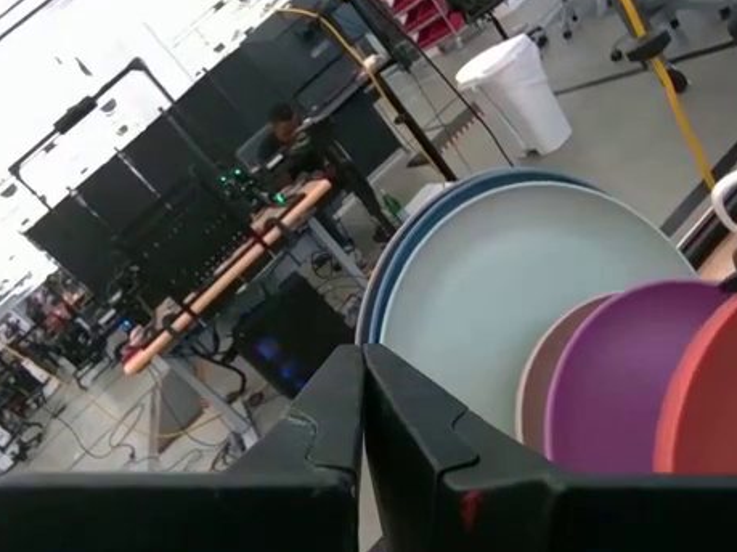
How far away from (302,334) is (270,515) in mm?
2537

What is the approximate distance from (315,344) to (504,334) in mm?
2234

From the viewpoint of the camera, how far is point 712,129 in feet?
7.467

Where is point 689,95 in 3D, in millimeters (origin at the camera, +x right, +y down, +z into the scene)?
(1492, -845, 2564)

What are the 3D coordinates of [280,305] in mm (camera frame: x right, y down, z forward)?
(-428, 142, 2474)

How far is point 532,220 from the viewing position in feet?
1.321

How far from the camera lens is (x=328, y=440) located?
65mm

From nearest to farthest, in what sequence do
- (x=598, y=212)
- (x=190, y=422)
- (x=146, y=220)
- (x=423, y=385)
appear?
(x=423, y=385) → (x=598, y=212) → (x=146, y=220) → (x=190, y=422)

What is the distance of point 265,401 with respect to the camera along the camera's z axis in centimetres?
286.2

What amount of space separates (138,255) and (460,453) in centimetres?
228.6

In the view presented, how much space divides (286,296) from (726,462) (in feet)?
7.554

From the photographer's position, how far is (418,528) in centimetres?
7.0

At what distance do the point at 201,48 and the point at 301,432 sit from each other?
321.1 cm

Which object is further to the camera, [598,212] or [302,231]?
[302,231]

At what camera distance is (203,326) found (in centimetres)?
228.4

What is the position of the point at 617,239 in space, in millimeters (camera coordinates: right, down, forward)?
(186, -27, 408)

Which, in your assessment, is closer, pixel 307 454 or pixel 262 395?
pixel 307 454

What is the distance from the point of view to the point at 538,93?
2.915m

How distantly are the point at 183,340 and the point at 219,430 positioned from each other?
786 mm

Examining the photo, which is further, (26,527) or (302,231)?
(302,231)

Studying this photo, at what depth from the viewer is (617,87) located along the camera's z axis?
3149 millimetres

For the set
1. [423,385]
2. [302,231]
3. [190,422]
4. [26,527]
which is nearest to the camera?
[26,527]

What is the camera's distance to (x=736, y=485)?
3.8cm
